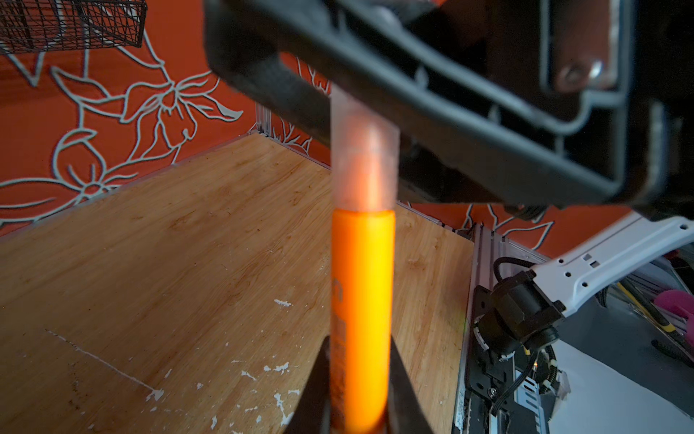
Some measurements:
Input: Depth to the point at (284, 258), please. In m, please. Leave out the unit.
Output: 0.46
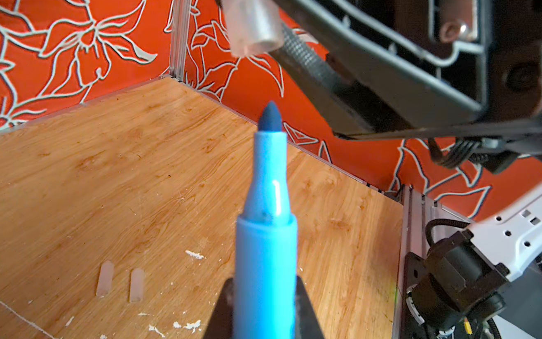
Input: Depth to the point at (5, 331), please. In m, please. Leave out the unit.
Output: 0.30
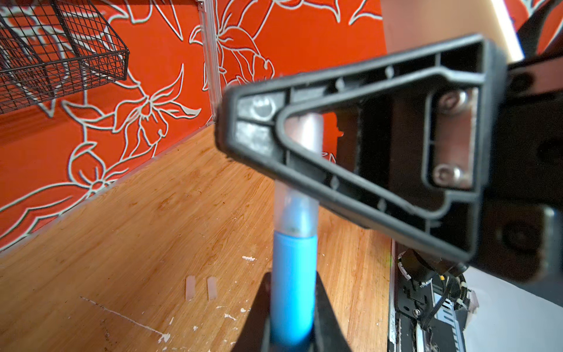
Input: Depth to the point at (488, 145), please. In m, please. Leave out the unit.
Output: 0.06
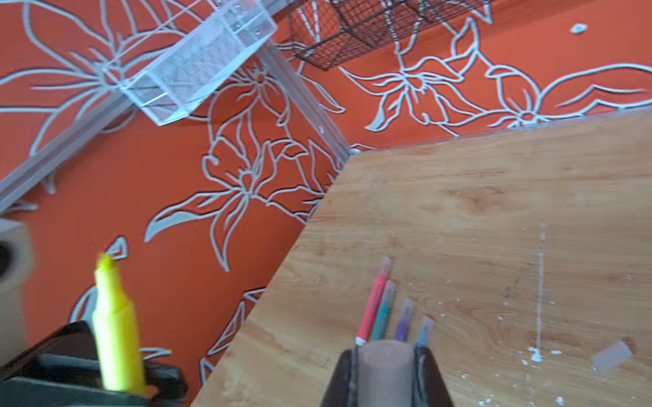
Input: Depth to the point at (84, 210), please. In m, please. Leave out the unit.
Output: 0.67
